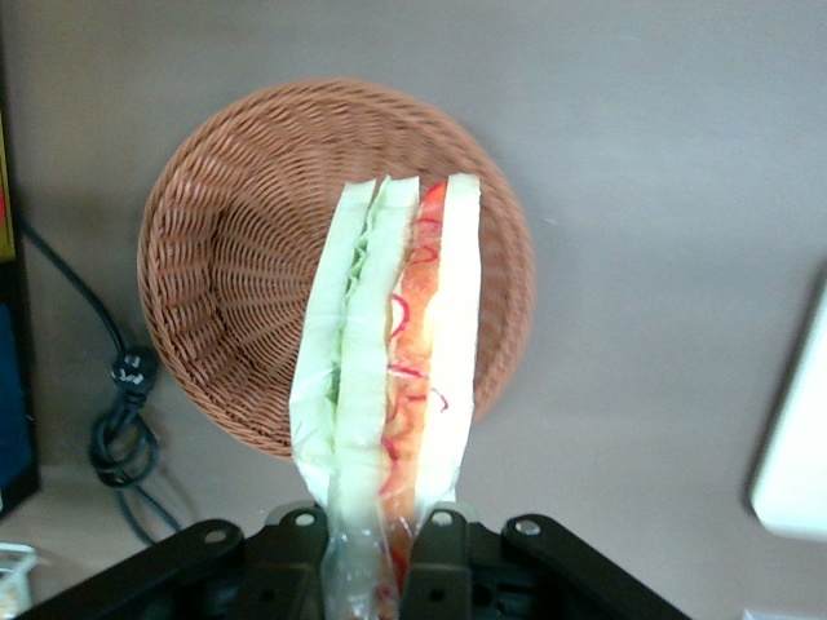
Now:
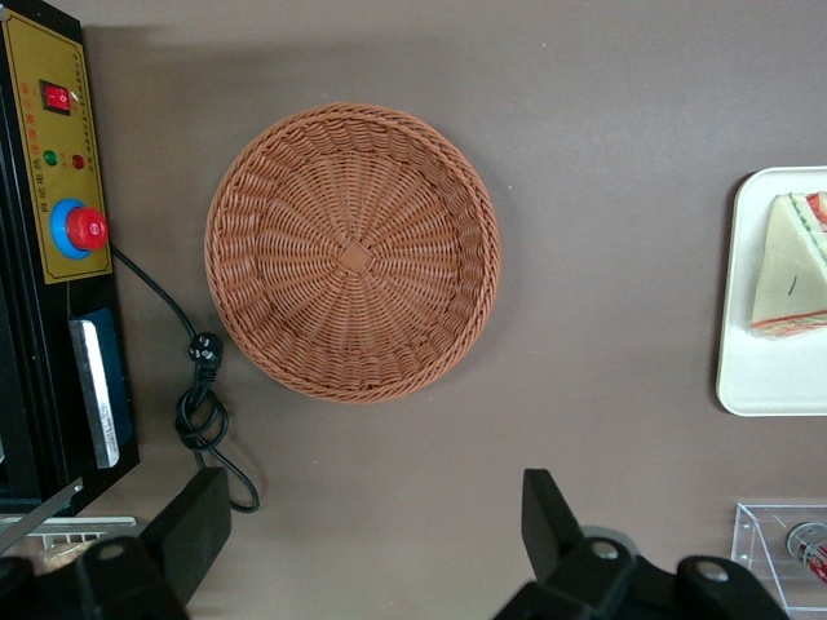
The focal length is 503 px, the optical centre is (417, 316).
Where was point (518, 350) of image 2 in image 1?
[527, 419]
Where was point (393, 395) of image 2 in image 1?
hidden
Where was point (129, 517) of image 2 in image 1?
[26, 545]
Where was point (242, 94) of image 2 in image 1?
[212, 41]
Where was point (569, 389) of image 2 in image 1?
[579, 470]
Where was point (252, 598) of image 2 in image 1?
out of view
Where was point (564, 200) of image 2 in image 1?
[616, 247]
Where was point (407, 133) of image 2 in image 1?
[431, 137]
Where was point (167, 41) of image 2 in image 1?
out of view
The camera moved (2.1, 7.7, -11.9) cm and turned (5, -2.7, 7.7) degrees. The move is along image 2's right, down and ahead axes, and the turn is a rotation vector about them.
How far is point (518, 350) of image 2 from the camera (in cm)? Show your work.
Same point in image 1: (527, 419)
Lens distortion: small
Corrected for the turn = (527, 419) rotated by (-5, 2.7, -7.7) degrees = (571, 449)
Disparity in y = 449 - 350 = 99 px
Pixels from centre = 449 - 316 = 133 px
Depth = (focal length * move down - pixels from centre * move ahead) / disparity = (503 * 7.7 - 133 * (-11.9)) / 99 = (3873.1 - (-1582.7)) / 99 = 5455.8 / 99 = 55.1 cm
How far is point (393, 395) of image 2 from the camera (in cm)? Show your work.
Same point in image 1: hidden, so can't triangulate
Depth by eye ≈ 51.4 cm
